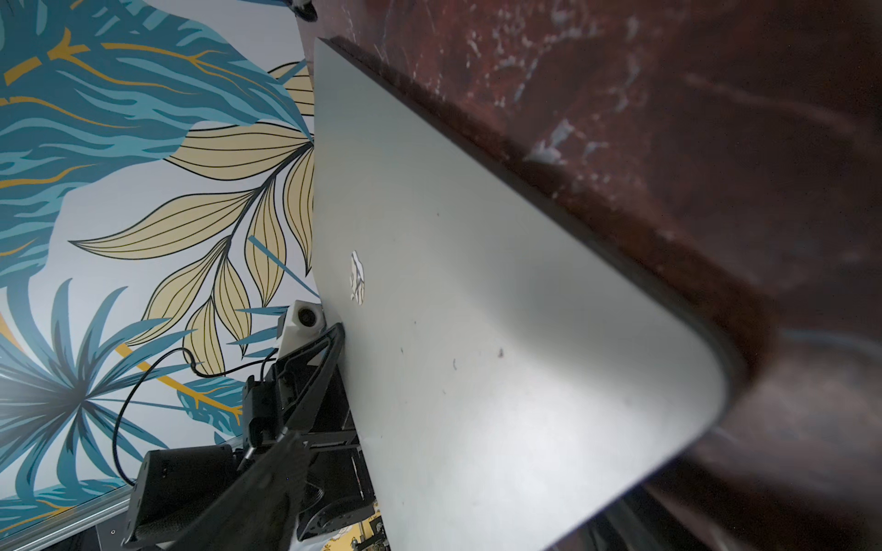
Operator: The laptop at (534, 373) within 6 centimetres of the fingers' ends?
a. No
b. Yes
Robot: b
